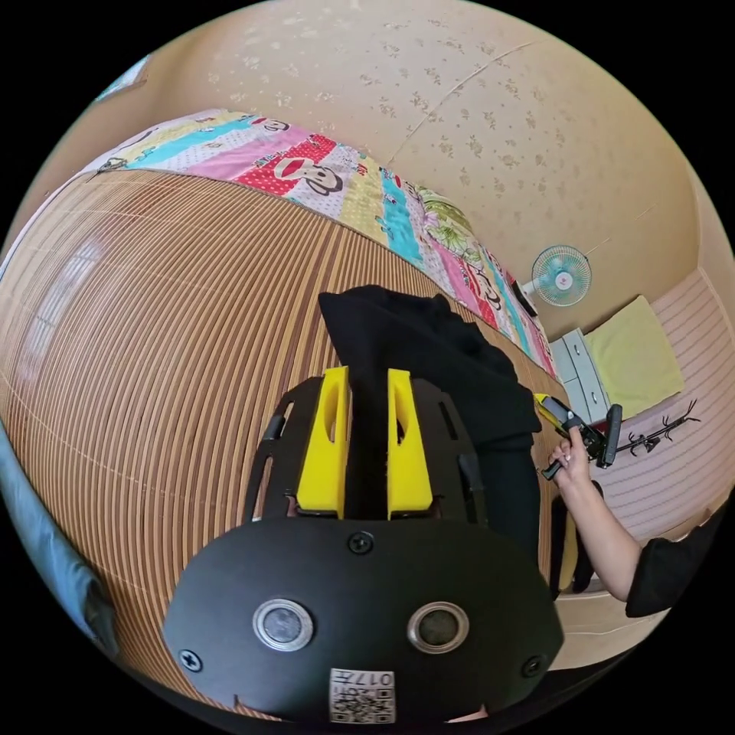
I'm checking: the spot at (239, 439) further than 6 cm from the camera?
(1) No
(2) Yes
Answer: 2
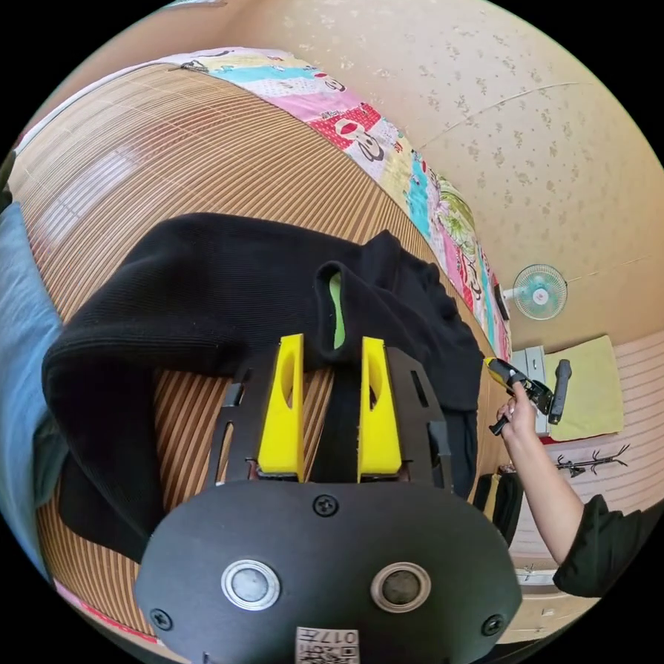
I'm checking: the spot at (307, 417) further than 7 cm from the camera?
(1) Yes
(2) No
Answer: 1
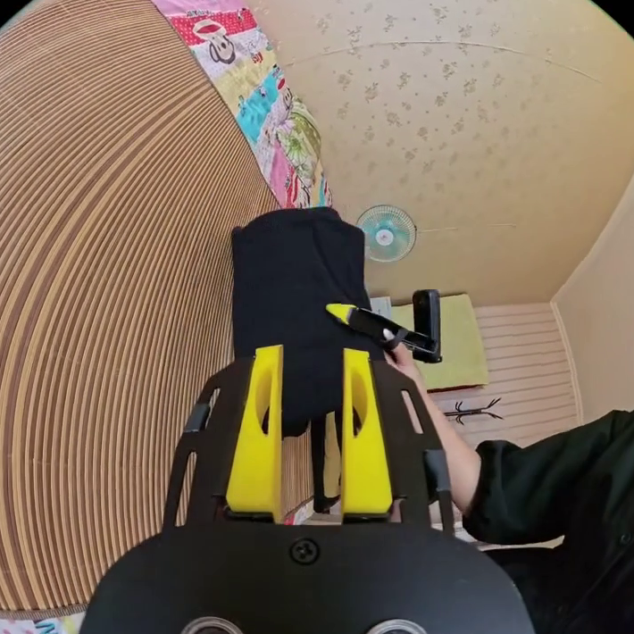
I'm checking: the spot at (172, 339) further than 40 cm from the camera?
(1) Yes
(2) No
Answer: 2
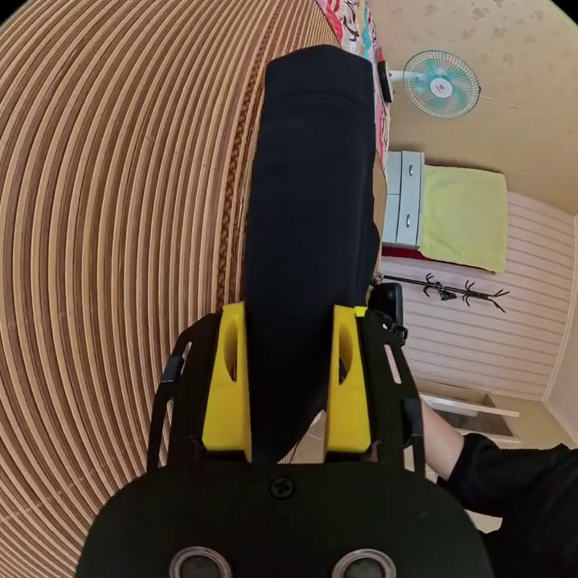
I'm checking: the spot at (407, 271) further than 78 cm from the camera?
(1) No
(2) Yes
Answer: 2
